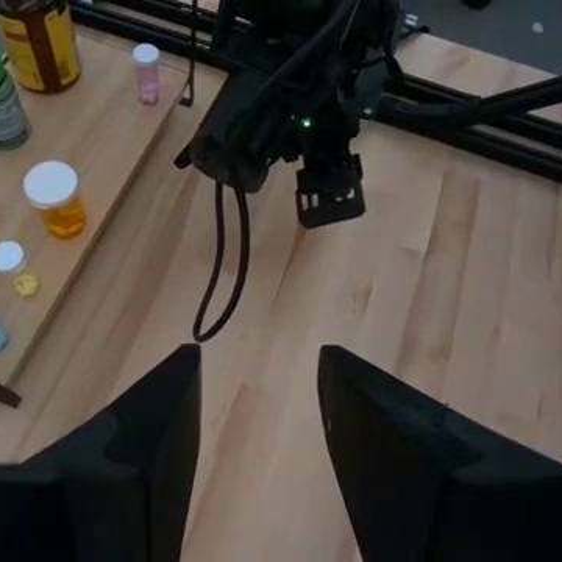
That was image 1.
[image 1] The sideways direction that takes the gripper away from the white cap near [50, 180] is right.
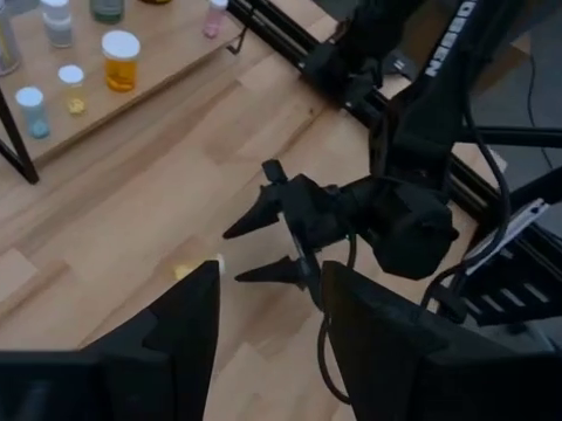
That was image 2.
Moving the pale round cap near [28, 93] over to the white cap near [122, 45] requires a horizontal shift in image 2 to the right.
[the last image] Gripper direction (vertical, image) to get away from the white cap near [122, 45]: down.
